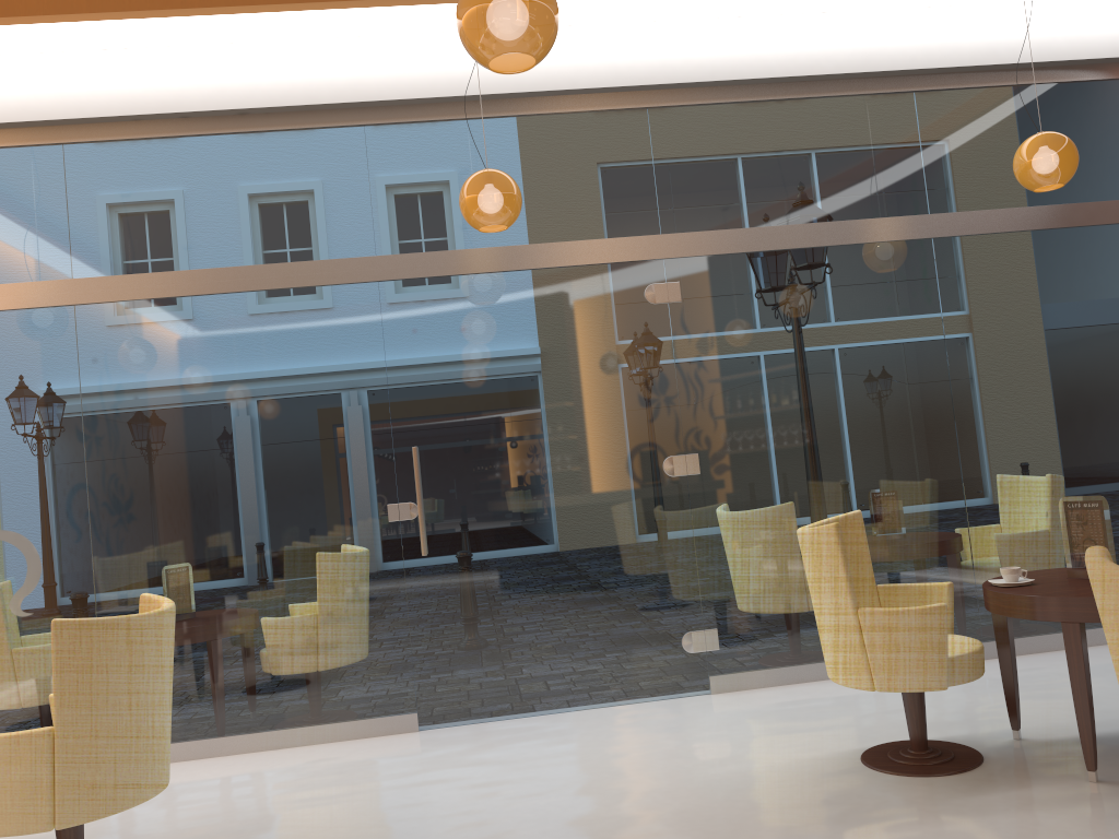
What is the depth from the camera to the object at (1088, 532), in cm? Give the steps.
Edges: (1074, 496), (1082, 567)
True size across the view ≈ 29.3 cm
Size in the image = √((1082 − 1074)² + (567 − 496)²) = 71 px
Focal length ≈ 970 px
Depth = focal length × true size ÷ size in the image = 970 × 29.3 ÷ 71 = 400.3 cm
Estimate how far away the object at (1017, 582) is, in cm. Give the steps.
Edges: (987, 581), (1034, 581)
True size across the view ≈ 19.3 cm
Size in the image = 1034 − 987 = 47 px
Depth = focal length × true size ÷ size in the image = 970 × 19.3 ÷ 47 = 398.3 cm
